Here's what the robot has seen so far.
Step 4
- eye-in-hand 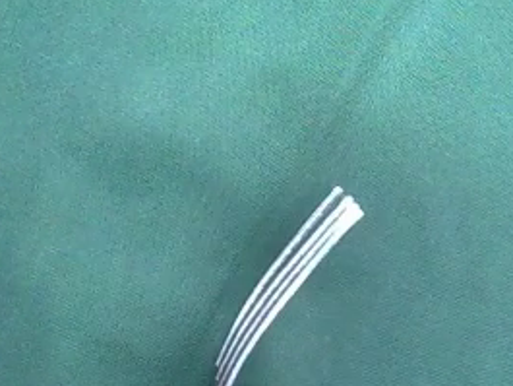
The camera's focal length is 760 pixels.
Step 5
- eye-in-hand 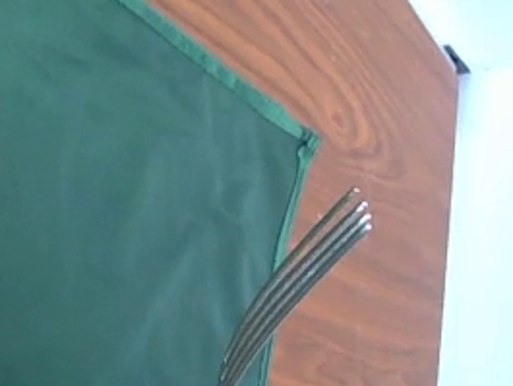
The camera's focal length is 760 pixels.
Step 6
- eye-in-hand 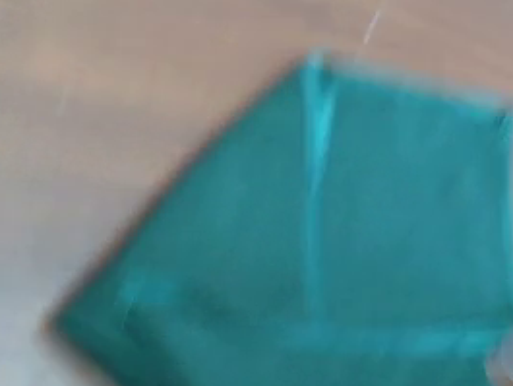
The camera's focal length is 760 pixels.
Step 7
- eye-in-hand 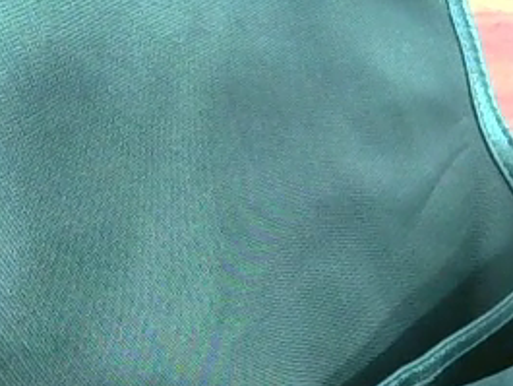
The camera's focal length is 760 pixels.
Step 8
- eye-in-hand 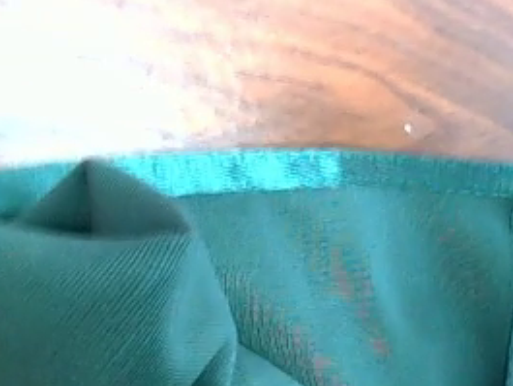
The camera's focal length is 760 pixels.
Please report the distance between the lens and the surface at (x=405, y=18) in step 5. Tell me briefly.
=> Depth: 669 millimeters.
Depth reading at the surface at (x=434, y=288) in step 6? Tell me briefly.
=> 461 millimeters, roughly.
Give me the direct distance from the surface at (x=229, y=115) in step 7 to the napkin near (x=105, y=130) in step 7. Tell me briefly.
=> The distance is about 29 millimeters.
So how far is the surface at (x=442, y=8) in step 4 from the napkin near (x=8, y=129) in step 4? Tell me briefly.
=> It comes to 86 millimeters.
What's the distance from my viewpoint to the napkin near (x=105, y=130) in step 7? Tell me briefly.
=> Roughly 135 millimeters.
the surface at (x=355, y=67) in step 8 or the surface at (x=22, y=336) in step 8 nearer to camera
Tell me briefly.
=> Going with the surface at (x=22, y=336) in step 8.
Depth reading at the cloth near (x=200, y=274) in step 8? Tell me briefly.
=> Roughly 134 millimeters.
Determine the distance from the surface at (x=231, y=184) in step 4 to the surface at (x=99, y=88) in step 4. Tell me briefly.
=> Just about 31 millimeters.
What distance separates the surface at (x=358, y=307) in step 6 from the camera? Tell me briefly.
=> It's roughly 424 millimeters from the lens.
